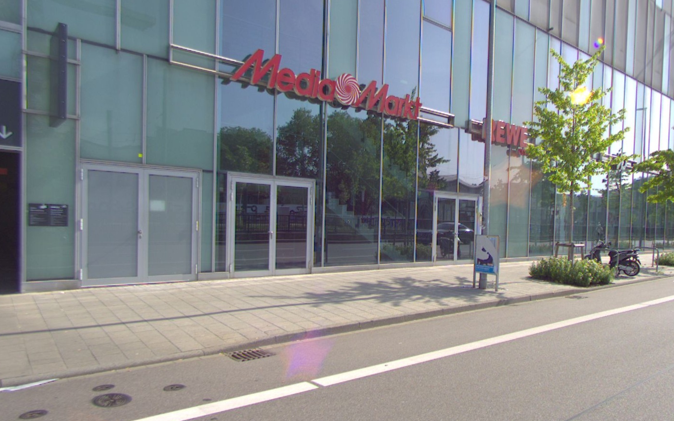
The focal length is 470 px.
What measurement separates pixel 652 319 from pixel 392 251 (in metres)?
12.0

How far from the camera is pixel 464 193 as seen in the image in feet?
53.0

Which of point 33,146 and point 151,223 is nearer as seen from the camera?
point 33,146

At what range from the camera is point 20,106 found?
29.6 feet

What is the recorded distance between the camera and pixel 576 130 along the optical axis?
13476 millimetres

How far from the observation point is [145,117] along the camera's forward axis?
1027 centimetres

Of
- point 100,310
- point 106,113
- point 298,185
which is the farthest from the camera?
point 298,185

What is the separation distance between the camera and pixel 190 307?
815 centimetres

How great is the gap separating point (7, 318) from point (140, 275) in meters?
3.03

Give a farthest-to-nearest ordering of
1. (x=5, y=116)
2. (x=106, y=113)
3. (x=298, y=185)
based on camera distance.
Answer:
1. (x=298, y=185)
2. (x=106, y=113)
3. (x=5, y=116)

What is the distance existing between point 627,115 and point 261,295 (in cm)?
1147

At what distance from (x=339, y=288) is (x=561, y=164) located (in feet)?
25.3

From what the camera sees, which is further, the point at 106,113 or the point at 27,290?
the point at 106,113

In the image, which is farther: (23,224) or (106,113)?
(106,113)

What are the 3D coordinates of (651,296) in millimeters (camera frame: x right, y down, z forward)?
(7359, 1929, 10487)

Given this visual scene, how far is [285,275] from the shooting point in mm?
11863

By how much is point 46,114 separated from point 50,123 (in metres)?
0.18

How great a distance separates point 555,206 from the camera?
775 inches

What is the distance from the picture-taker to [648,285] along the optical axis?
41.7 feet

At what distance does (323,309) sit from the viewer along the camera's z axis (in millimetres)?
8117

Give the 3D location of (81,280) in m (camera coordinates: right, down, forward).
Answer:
(-4.92, 1.32, 9.54)

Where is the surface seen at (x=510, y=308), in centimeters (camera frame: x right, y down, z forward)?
(345, 186, 906)

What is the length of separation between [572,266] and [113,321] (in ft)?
39.1
